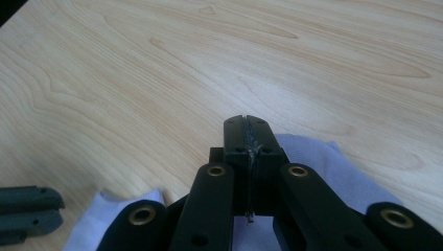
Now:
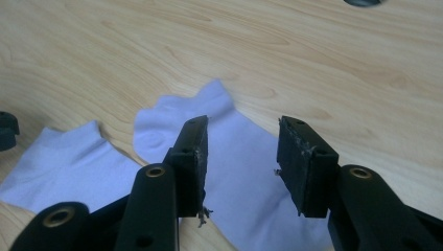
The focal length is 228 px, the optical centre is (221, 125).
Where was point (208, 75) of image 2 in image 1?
[306, 125]
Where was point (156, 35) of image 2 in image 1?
[222, 59]
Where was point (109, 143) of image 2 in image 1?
hidden
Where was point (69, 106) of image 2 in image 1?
[121, 159]
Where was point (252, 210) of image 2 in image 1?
out of view
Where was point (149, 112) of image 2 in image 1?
hidden
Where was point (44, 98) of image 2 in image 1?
[91, 146]
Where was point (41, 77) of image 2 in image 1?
[85, 116]
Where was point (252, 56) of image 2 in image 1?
[371, 97]
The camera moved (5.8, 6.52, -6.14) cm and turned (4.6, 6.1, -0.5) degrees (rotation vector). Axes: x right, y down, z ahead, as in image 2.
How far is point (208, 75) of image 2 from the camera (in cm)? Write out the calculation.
Match in image 1: (306, 125)
Lens distortion: small
Without the rotation = (306, 125) rotated by (-4.6, -6.1, 0.5) degrees = (279, 144)
Disparity in x = 279 − 208 = 71 px
Pixels from centre = 279 − 221 = 58 px
Depth = (focal length × move right − pixels from centre × move ahead) / disparity = (228 × 5.8 − 58 × (-6.14)) / 71 = (1322.4 − (-356.12)) / 71 = 1678.52 / 71 = 23.6 cm
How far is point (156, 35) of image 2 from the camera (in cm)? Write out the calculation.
Match in image 1: (222, 59)
Lens distortion: small
Without the rotation = (222, 59) rotated by (-4.6, -6.1, 0.5) degrees = (198, 78)
Disparity in y = 78 − 35 = 43 px
Pixels from centre = 78 − 125 = -47 px
Depth = (focal length × move down − pixels from centre × move ahead) / disparity = (228 × 6.52 − (-47) × (-6.14)) / 43 = (1486.56 − 288.58) / 43 = 1197.98 / 43 = 27.9 cm
